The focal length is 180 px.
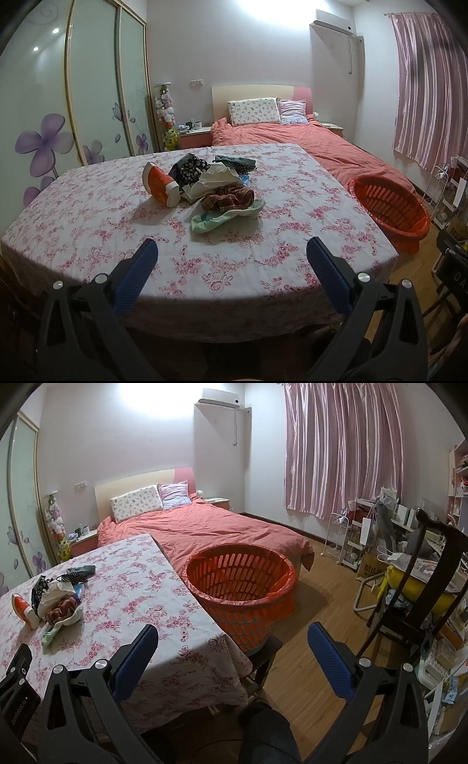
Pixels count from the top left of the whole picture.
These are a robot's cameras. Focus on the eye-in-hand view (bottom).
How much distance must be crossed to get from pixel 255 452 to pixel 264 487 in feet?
2.210

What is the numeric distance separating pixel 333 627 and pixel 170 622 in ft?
3.851

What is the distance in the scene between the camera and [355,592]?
1384mm

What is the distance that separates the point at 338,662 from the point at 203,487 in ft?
9.743

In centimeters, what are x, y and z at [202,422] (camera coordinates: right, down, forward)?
(-50.3, -236.6, 204.4)

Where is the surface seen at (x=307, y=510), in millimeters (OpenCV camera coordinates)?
(1046, -900, 2315)

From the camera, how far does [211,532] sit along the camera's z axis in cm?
134.4

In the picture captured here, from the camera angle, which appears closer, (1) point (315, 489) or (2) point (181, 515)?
(2) point (181, 515)

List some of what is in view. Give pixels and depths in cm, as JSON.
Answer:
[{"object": "orange basket", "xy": [238, 588], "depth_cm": 58.4}]

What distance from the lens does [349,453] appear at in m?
1.437

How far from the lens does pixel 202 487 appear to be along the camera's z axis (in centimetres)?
259.6

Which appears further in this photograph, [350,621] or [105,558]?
[350,621]

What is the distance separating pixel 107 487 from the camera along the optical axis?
1.677 m

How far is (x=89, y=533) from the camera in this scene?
5.443 ft

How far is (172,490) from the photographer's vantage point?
7.153ft

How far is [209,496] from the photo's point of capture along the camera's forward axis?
2756 mm

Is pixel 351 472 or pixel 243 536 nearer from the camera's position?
pixel 243 536

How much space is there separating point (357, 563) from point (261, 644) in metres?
1.772
